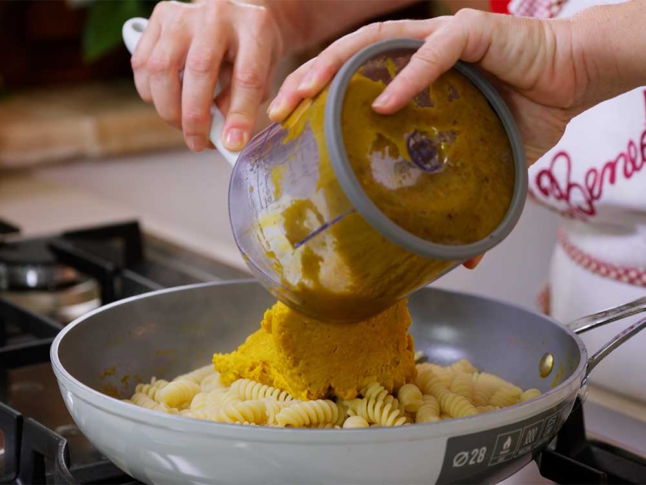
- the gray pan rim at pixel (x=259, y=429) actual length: 0.260 m.
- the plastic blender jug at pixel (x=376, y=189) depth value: 0.644 m.
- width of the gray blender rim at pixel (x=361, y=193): 0.115 m.
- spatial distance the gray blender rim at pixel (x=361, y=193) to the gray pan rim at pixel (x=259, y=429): 0.125 m.
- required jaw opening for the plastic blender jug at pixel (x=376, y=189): 0.112 m.
